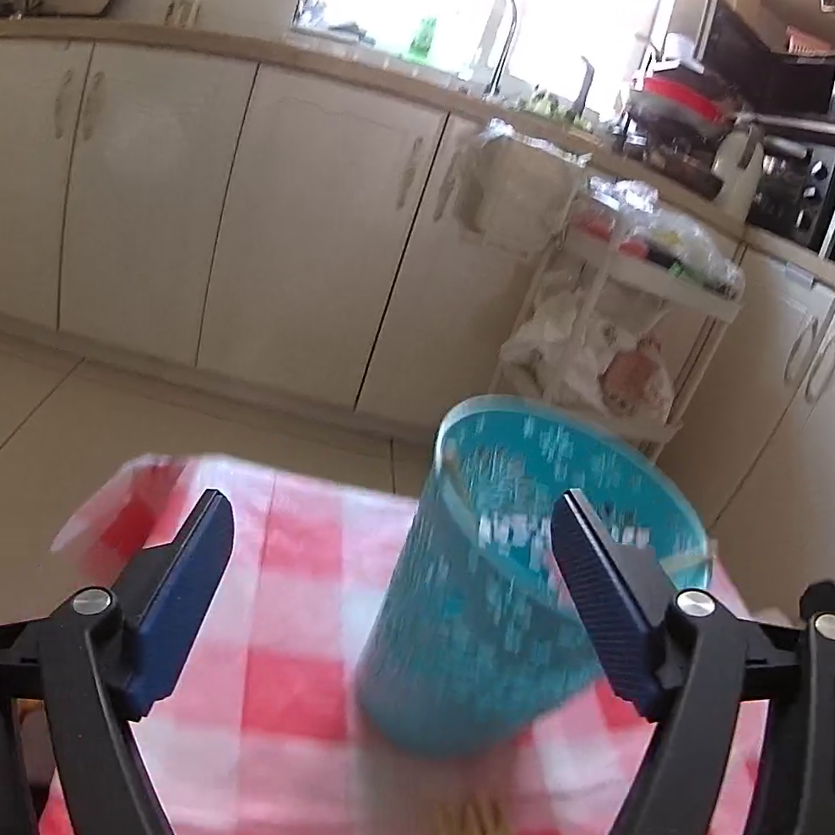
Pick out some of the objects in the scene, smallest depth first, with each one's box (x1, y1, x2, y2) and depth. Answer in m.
1. white rolling cart: [491, 226, 741, 461]; 0.747 m
2. white plastic bag: [500, 274, 673, 423]; 1.017 m

